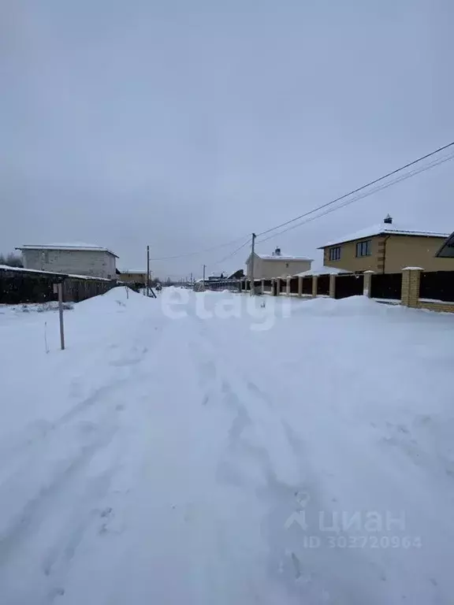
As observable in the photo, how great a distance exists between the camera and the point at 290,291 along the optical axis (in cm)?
2744

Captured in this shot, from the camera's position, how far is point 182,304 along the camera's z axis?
2516cm

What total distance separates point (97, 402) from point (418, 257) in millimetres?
29338

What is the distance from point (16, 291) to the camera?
15.3 metres

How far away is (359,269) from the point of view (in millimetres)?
27703

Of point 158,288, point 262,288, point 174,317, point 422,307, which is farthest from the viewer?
point 158,288

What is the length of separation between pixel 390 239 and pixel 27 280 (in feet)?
88.0

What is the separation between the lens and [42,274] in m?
16.5

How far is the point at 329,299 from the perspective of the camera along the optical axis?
14766 millimetres

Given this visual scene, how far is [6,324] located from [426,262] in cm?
3083

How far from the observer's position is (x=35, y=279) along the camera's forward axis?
16.2 metres

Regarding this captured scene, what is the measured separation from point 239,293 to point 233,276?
107 feet

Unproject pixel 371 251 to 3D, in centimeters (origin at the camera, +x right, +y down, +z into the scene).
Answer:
(1297, -456, 2638)

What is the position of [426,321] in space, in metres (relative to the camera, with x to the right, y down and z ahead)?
(6.63, 0.64, 9.80)

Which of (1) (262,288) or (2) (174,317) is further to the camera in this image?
(1) (262,288)

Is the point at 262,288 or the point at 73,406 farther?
the point at 262,288

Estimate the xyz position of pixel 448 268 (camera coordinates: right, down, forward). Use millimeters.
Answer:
(20198, -3121, 26781)

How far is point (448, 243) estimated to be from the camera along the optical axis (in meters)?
13.2

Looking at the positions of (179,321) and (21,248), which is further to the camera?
(21,248)

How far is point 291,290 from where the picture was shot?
27438 mm

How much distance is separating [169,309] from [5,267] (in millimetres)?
9319

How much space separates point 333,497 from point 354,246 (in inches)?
1156

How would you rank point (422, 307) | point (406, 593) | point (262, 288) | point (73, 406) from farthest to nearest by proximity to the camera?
1. point (262, 288)
2. point (422, 307)
3. point (73, 406)
4. point (406, 593)
